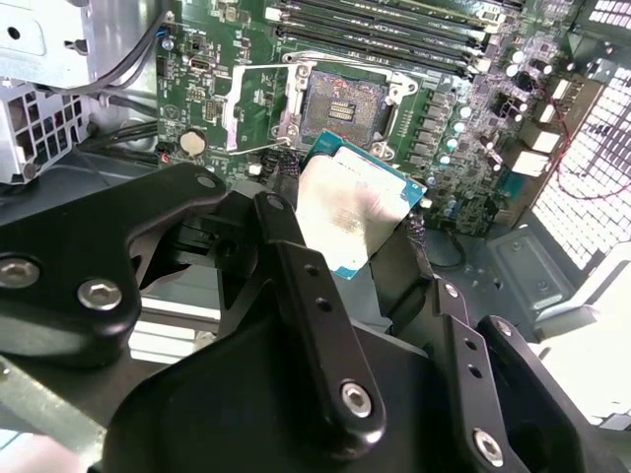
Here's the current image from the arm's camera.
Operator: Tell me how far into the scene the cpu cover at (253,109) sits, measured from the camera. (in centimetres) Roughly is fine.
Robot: 31 centimetres.
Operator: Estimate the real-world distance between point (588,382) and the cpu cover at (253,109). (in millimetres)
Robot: 308 millimetres.
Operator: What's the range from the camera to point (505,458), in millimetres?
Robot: 66 millimetres.
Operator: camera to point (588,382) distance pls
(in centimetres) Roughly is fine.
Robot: 26 centimetres.
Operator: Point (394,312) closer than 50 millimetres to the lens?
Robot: Nope.
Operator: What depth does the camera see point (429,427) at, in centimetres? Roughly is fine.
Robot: 7 centimetres.
